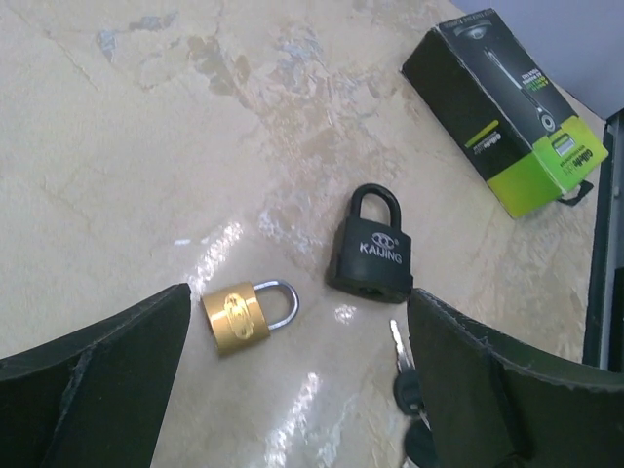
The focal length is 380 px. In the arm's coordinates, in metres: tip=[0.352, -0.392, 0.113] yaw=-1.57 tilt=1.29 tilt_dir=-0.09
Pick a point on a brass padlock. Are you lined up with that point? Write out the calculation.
Brass padlock: pixel (239, 326)
Going straight down, the gripper lands at: (258, 337)
Gap right in the image: about -0.012 m
Gap up in the image: about 0.006 m
Image right, in the arm's axes = (cos(yaw), sin(yaw)) = (cos(-1.57), sin(-1.57)) = (0.001, -1.000)
Image up, in the arm's axes = (-sin(yaw), cos(yaw)) = (1.000, 0.001)
Move = gap right * image right + gap up * image up = -0.012 * (0.001, -1.000) + 0.006 * (1.000, 0.001) = (0.006, 0.012) m
New position = tip + move = (0.352, -0.392) + (0.006, 0.012) = (0.358, -0.380) m
Length of the move = sqrt(0.006^2 + 0.012^2) = 0.013 m
Lined up (within 0.02 m)? 0.013 < 0.02, so yes
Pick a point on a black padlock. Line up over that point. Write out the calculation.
Black padlock: pixel (371, 255)
Going straight down, the gripper lands at: (258, 337)
Gap right in the image: about 0.069 m
Gap up in the image: about 0.054 m
Image right, in the arm's axes = (cos(yaw), sin(yaw)) = (cos(-1.57), sin(-1.57)) = (0.001, -1.000)
Image up, in the arm's axes = (-sin(yaw), cos(yaw)) = (1.000, 0.001)
Move = gap right * image right + gap up * image up = 0.069 * (0.001, -1.000) + 0.054 * (1.000, 0.001) = (0.054, -0.069) m
New position = tip + move = (0.352, -0.392) + (0.054, -0.069) = (0.406, -0.461) m
Length of the move = sqrt(0.054^2 + (-0.069)^2) = 0.088 m
Lined up to begin with (within 0.02 m)? 0.088 >= 0.02, so no
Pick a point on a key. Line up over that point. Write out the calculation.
Key: pixel (406, 387)
Going straight down, the gripper lands at: (258, 337)
Gap right in the image: about 0.101 m
Gap up in the image: about -0.026 m
Image right, in the arm's axes = (cos(yaw), sin(yaw)) = (cos(-1.57), sin(-1.57)) = (0.001, -1.000)
Image up, in the arm's axes = (-sin(yaw), cos(yaw)) = (1.000, 0.001)
Move = gap right * image right + gap up * image up = 0.101 * (0.001, -1.000) + (-0.026) * (1.000, 0.001) = (-0.026, -0.101) m
New position = tip + move = (0.352, -0.392) + (-0.026, -0.101) = (0.326, -0.493) m
Length of the move = sqrt((-0.026)^2 + (-0.101)^2) = 0.104 m
Lined up to begin with (within 0.02 m)? 0.104 >= 0.02, so no
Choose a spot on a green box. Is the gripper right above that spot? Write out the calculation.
Green box: pixel (505, 114)
Going straight down, the gripper lands at: (258, 337)
Gap right in the image: about 0.189 m
Gap up in the image: about 0.186 m
Image right, in the arm's axes = (cos(yaw), sin(yaw)) = (cos(-1.57), sin(-1.57)) = (0.001, -1.000)
Image up, in the arm's axes = (-sin(yaw), cos(yaw)) = (1.000, 0.001)
Move = gap right * image right + gap up * image up = 0.189 * (0.001, -1.000) + 0.186 * (1.000, 0.001) = (0.186, -0.189) m
New position = tip + move = (0.352, -0.392) + (0.186, -0.189) = (0.538, -0.581) m
Length of the move = sqrt(0.186^2 + (-0.189)^2) = 0.265 m
Lined up (within 0.02 m)? 0.265 >= 0.02, so no
